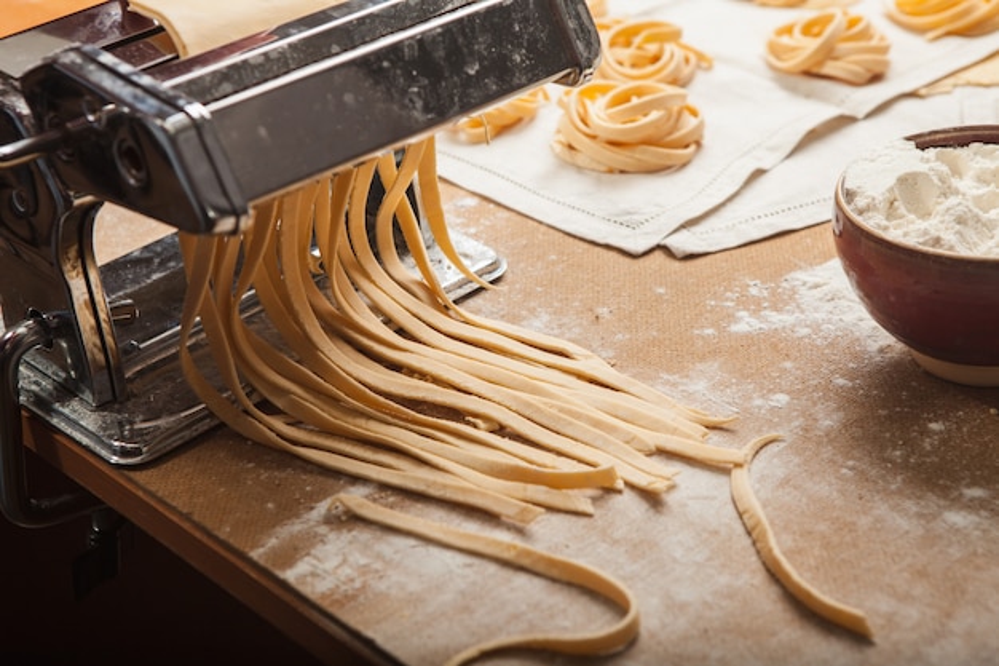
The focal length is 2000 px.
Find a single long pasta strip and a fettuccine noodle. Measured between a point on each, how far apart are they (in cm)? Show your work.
Single long pasta strip: pixel (777, 556), depth ≈ 70.9 cm
Fettuccine noodle: pixel (627, 126), depth ≈ 97.9 cm
Offset across the image ≈ 18.4 cm
Depth offset = 97.9 - 70.9 = 27.0 cm
Distance = sqrt(offset across the image^2 + depth offset^2) = sqrt(18.4^2 + 27.0^2) = 32.7 cm
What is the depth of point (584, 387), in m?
0.805
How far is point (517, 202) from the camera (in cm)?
96.3
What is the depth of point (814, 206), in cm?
93.9
